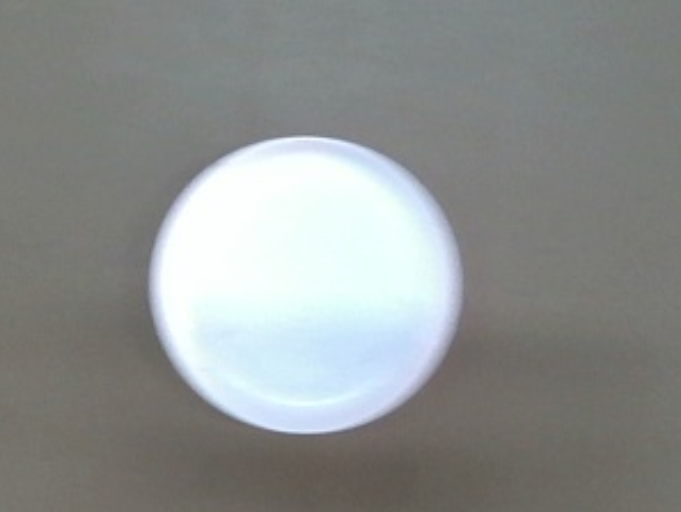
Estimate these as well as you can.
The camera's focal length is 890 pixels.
Length of the straight line joining pixel x=666, y=212 and pixel x=562, y=368, in m? 0.114
Would you say pixel x=136, y=370 sits under 0.84m away from the camera? Yes
How far off is pixel x=613, y=244 from whoever took this picture, in m? 0.564
How far back from the lens is pixel x=425, y=281, in m? 0.555
What is the depth value of pixel x=237, y=230, in m? 0.553
